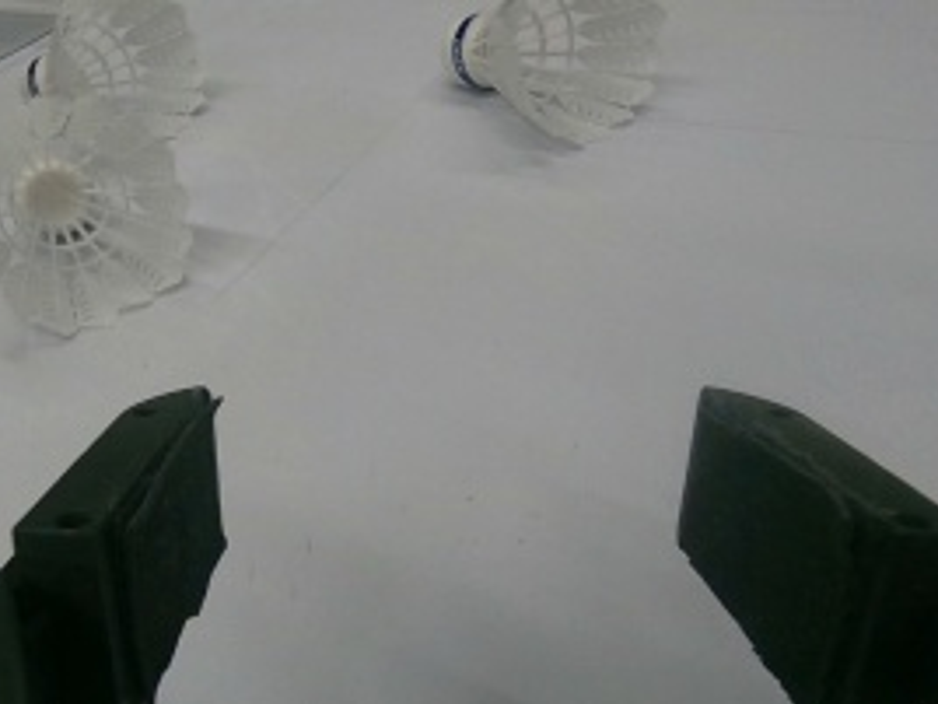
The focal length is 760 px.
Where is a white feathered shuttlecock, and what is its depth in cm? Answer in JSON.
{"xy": [558, 54], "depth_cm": 25.6}
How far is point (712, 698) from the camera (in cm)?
12.8
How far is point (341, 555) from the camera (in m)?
0.157
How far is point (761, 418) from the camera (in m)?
0.089
